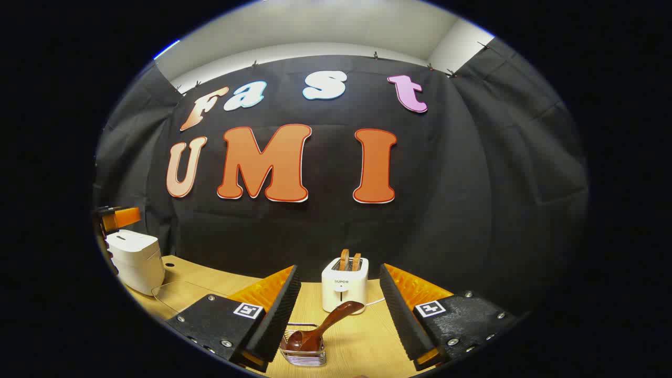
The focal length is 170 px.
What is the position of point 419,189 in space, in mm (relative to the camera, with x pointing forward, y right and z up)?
(613, 328, 15)

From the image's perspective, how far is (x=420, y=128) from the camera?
629 mm

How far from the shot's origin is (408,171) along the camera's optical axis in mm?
612

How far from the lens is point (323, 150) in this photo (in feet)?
1.90

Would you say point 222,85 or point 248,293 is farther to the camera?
point 222,85

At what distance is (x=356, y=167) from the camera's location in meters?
0.59

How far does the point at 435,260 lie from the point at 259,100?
106.4 centimetres

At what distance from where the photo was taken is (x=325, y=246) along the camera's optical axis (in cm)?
58.6

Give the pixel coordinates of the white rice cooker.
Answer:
[136, 259]

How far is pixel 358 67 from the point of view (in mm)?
638

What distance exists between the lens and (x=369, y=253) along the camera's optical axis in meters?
0.60

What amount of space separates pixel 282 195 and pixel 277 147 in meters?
0.19

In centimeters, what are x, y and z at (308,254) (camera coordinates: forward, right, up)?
(58.2, -10.6, -25.9)

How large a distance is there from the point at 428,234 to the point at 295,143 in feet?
2.11

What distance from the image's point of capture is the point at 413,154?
617mm

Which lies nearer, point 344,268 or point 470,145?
point 344,268

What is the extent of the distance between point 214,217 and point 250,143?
36.2cm
